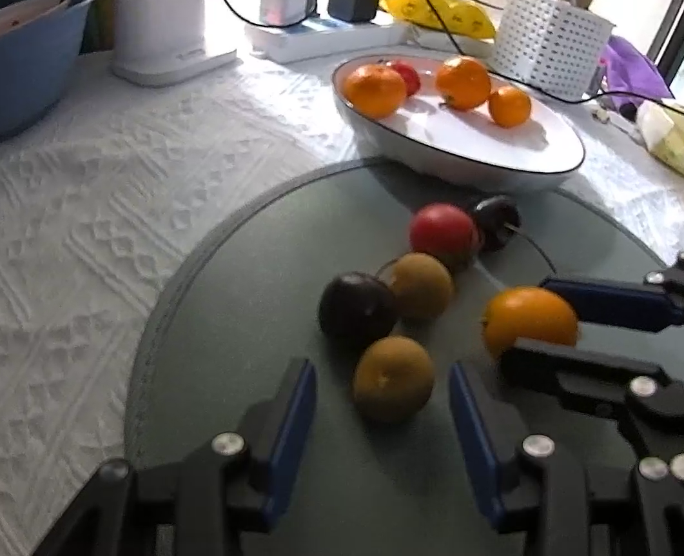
Operator: Checking: how far is the brownish-yellow fruit at column 393, row 377 from my camera right now in centimeters?
Robot: ~11.5 cm
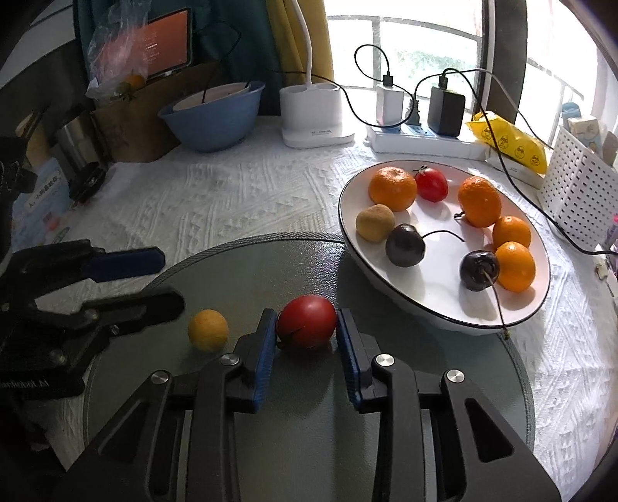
Operator: Checking: how far is the red tomato at column 306, row 328 from my camera right now in centimeters?
Robot: ~10.8 cm
